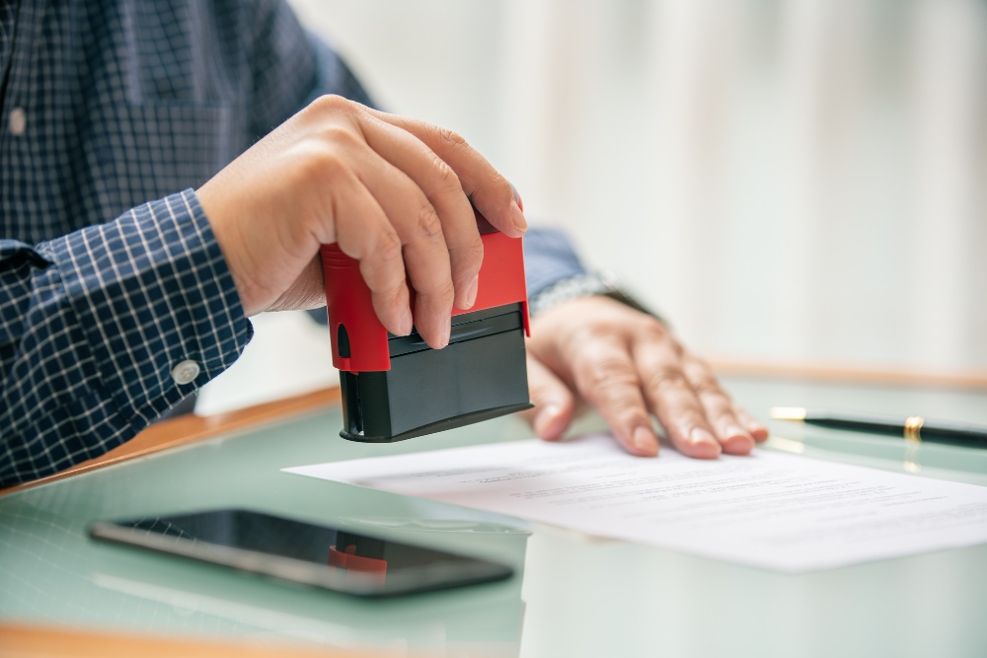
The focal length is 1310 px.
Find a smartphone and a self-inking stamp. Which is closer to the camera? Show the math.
Smartphone: pixel (302, 553), depth ≈ 44.1 cm
Self-inking stamp: pixel (422, 371), depth ≈ 54.8 cm
Compare the depths: 44.1 < 54.8
Closer to the camera: smartphone
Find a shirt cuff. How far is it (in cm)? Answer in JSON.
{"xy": [154, 302], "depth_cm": 53.9}
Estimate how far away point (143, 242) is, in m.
0.542
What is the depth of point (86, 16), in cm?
80.1
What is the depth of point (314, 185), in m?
0.511
